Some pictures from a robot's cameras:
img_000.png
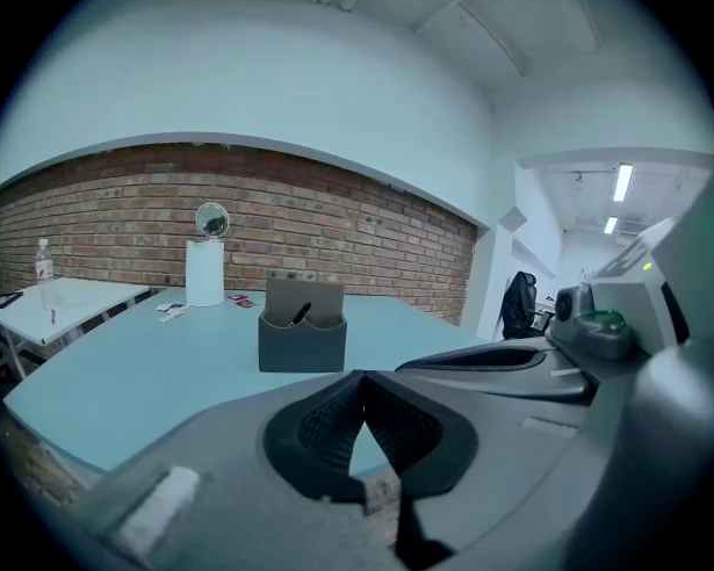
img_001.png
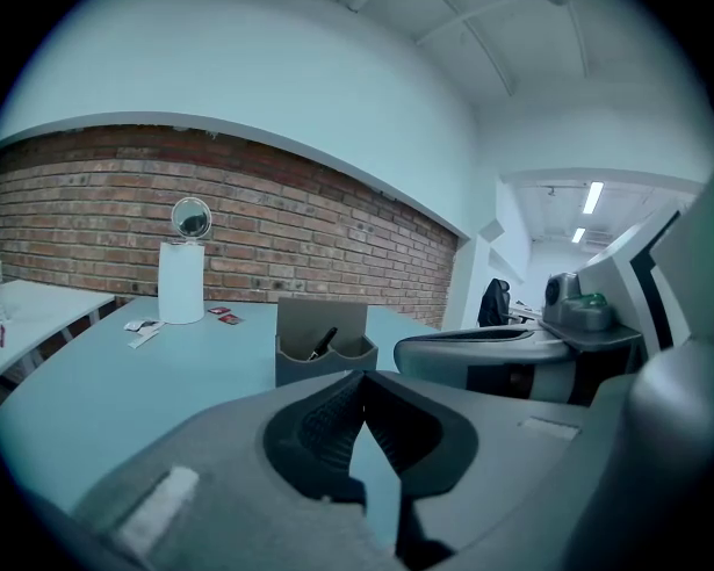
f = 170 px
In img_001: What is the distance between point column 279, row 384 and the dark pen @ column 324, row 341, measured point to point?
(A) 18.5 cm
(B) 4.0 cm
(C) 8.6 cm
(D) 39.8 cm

(C) 8.6 cm

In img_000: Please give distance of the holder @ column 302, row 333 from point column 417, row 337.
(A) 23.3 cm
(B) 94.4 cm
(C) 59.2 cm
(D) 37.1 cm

(D) 37.1 cm

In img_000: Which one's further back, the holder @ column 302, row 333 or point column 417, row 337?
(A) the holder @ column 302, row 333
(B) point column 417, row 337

(B) point column 417, row 337

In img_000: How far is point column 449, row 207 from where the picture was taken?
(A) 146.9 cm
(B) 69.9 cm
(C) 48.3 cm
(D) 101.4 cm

(D) 101.4 cm

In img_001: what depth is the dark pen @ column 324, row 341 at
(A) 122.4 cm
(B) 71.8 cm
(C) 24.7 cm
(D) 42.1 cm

(C) 24.7 cm

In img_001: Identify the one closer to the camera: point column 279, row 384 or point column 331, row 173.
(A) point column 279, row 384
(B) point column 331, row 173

(A) point column 279, row 384

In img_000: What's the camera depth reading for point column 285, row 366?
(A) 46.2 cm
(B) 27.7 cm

(B) 27.7 cm

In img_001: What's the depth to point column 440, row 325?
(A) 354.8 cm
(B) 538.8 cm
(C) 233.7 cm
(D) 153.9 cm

(D) 153.9 cm

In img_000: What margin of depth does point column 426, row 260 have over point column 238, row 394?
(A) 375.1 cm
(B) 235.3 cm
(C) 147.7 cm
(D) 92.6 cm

(D) 92.6 cm

